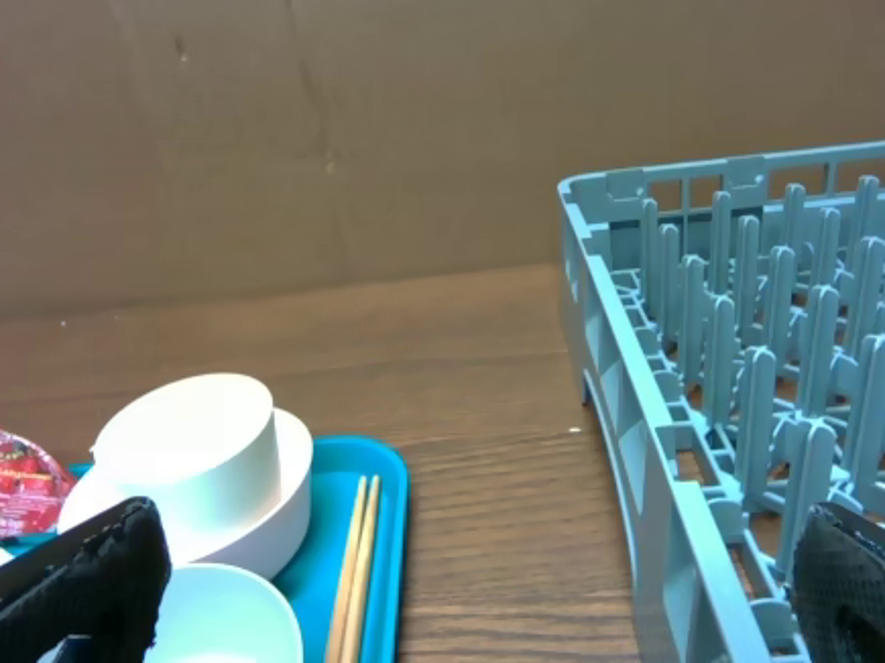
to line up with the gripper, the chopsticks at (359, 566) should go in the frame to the right.
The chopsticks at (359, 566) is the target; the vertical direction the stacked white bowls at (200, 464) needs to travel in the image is down.
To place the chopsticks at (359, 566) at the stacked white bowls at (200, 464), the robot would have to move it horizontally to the left in the image.
